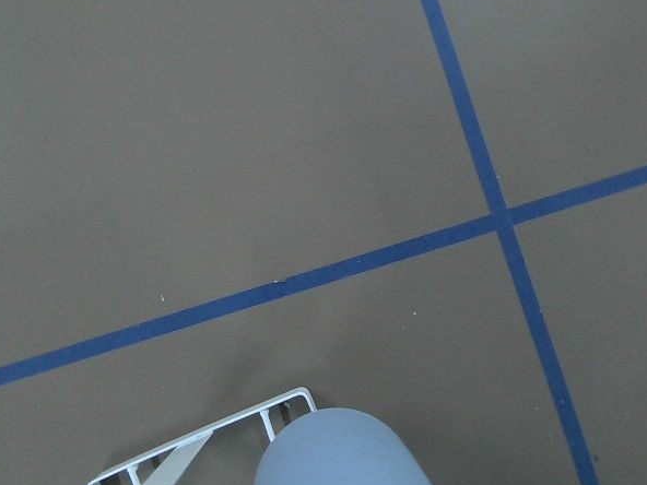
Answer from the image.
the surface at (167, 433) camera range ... 29.3 centimetres
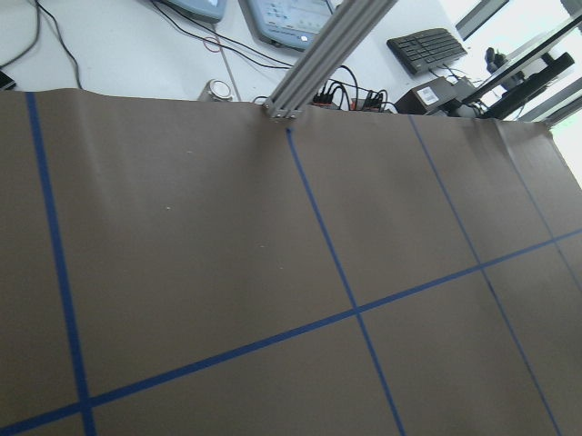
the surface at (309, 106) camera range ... 83.3 centimetres
